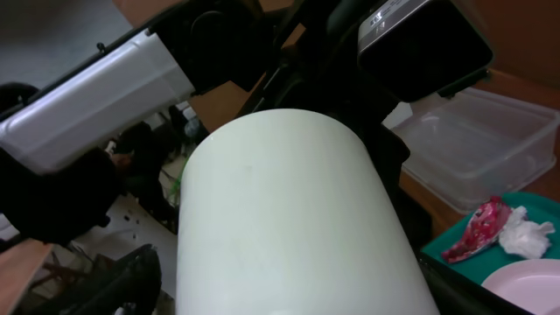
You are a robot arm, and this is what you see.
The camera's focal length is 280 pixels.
**Say which is nearer to the lens: the spot at pixel (108, 297) or the spot at pixel (519, 80). Reply in plain English.**
Should be the spot at pixel (108, 297).

**Say which is nearer to the lens: the spot at pixel (27, 144) or the spot at pixel (21, 24). Reply in plain English.**
Should be the spot at pixel (27, 144).

**Say which is nearer to the lens: the spot at pixel (224, 196) or the spot at pixel (52, 30). Reply in plain English.**
Should be the spot at pixel (224, 196).

**Depth of the spot at pixel (354, 236) from the viewer? [metres] Reply in plain English.**
That's 0.064 metres.

